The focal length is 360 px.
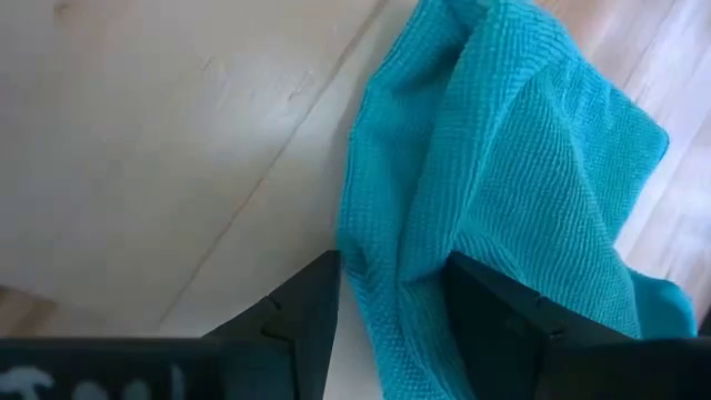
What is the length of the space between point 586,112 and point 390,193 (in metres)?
0.089

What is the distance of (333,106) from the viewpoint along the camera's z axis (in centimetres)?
9.5

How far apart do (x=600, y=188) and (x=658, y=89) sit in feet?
0.283

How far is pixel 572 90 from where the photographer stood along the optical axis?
4.98 inches

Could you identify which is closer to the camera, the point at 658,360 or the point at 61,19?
the point at 658,360

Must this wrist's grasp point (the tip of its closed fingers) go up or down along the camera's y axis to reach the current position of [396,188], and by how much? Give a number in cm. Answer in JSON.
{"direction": "up", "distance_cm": 2.2}

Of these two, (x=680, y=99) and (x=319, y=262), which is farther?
(x=680, y=99)

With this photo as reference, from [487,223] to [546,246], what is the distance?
2.2 centimetres

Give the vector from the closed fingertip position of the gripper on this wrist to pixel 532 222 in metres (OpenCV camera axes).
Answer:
(0.045, -0.012, 0.005)

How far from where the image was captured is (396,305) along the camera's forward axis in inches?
3.89

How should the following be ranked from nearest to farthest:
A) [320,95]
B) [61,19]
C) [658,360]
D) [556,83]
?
[658,360] < [61,19] < [320,95] < [556,83]

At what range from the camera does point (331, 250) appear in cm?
10.4

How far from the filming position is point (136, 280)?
3.16 inches

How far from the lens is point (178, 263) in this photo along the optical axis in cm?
8.4

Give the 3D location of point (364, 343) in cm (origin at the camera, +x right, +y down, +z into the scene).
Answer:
(0.3, 4.8, 12.2)

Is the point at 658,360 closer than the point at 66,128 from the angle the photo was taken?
Yes

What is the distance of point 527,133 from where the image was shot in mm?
110

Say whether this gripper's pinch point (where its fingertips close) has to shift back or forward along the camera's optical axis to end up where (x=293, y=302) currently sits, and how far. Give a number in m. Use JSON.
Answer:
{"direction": "back", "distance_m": 0.038}

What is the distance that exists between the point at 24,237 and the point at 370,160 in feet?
0.247

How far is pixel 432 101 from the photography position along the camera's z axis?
0.345 feet

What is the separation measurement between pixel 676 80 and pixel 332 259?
21.9cm

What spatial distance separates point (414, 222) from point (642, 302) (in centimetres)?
12.0

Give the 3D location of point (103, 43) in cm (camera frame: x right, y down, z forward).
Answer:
(-4.8, -3.0, 6.7)

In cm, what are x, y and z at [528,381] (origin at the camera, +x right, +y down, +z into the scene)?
(3.1, 3.2, 6.4)

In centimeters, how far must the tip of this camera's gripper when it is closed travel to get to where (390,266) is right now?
1.1

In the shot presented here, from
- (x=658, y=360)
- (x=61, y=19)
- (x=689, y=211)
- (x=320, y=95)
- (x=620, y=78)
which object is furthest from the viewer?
(x=689, y=211)

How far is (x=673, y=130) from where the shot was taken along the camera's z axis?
0.209 m
